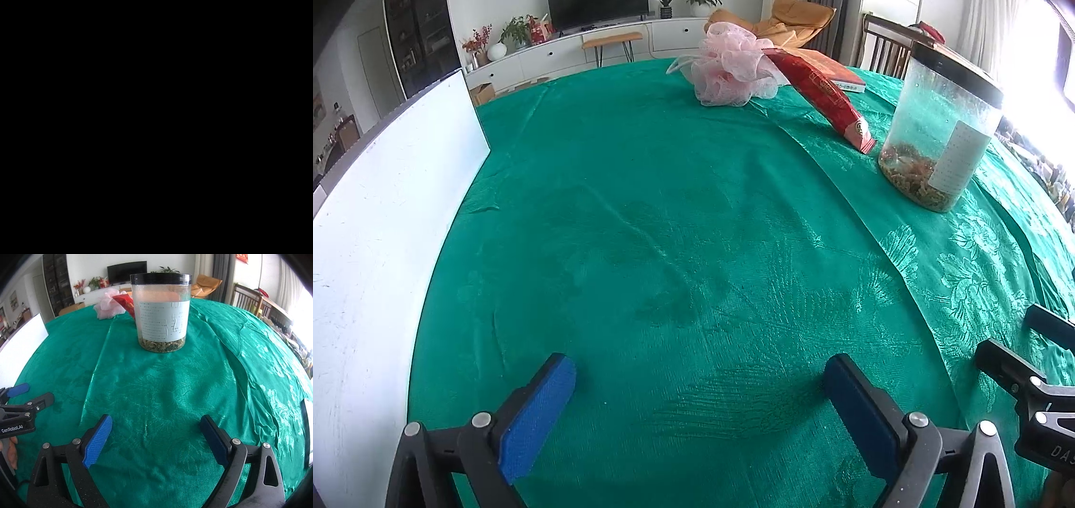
depth from camera for the surface at [232, 303]
It's roughly 1.583 m from the lens.

How much more depth does the surface at [201, 331] have than the surface at [257, 388]?
The surface at [201, 331] sits 0.087 m further back.

camera to the surface at [219, 462] distance pls
0.064 m from the camera.

What's the camera depth reading for the surface at [158, 408]?
Close to 0.124 m.

What's the camera's distance to the surface at [223, 393]?
Around 0.131 m.

What is the Euclidean distance between the surface at [223, 393] and the surface at [201, 331]?
My estimate is 0.150 m.

How long would a straight line from the surface at [232, 303] to the surface at [219, 462] be?
About 2.635 m, straight-line.

Give the depth of the surface at [108, 481] relative to the camera.
0.077 m from the camera.

